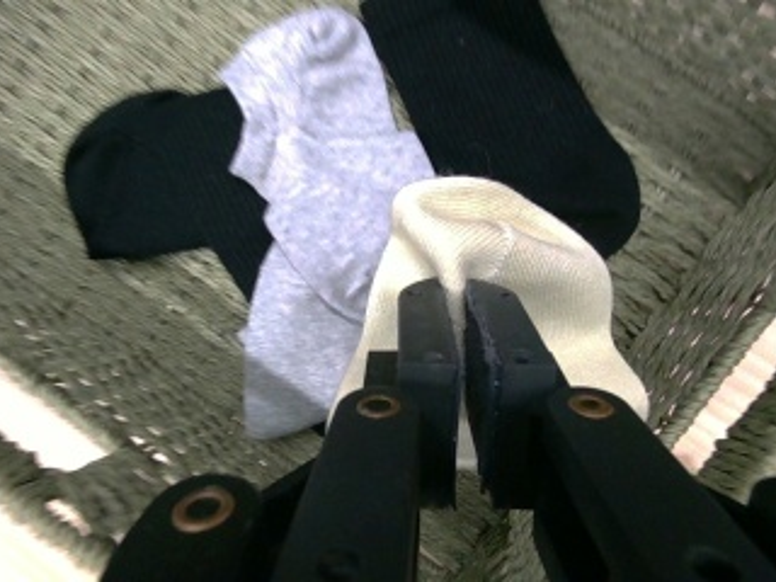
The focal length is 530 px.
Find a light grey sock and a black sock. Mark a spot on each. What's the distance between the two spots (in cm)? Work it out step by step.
Light grey sock: at (326, 161), depth ≈ 22.4 cm
Black sock: at (508, 127), depth ≈ 23.1 cm
Difference in the image plane ≈ 8.0 cm
Depth difference = 23.1 - 22.4 = 0.7 cm
Total distance = sqrt(difference in the image plane^2 + depth difference^2) = sqrt(8.0^2 + 0.7^2) = 8.0 cm
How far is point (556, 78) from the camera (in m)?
0.231
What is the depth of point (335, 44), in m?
0.227
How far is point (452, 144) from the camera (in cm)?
23.1
